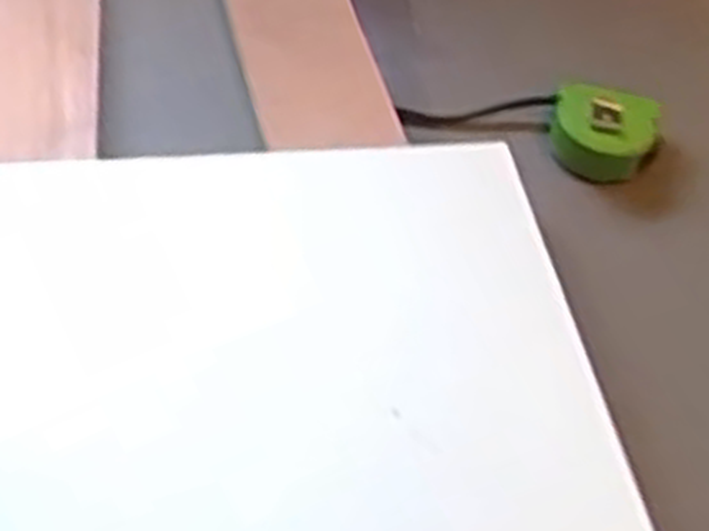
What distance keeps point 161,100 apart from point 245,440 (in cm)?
31.3

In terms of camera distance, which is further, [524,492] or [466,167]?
[466,167]

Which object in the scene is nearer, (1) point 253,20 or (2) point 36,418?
(2) point 36,418

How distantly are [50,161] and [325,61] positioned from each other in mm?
242

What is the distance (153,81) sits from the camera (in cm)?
92.1

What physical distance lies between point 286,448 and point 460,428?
0.337ft

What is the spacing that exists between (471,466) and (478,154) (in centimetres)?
25.8

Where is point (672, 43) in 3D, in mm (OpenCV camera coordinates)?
(310, -219, 1151)

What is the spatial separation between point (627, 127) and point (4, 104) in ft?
1.539

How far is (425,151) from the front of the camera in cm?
84.8

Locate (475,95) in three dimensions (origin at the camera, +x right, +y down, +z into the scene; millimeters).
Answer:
(134, -191, 1303)

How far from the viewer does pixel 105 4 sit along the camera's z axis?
97.8 centimetres

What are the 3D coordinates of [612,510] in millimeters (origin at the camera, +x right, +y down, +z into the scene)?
(136, 128, 650)

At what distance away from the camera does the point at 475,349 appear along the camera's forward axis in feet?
2.419

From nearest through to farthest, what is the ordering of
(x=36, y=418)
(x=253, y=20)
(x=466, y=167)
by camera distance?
(x=36, y=418), (x=466, y=167), (x=253, y=20)

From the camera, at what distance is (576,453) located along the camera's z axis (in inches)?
26.46

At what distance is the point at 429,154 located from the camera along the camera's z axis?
33.34 inches

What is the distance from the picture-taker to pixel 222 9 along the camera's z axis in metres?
0.963

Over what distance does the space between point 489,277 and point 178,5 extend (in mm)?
384

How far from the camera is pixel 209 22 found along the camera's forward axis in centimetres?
95.8

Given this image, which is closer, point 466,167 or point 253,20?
point 466,167

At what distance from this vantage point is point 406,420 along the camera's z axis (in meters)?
0.688

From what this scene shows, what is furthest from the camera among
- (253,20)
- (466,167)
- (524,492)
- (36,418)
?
(253,20)
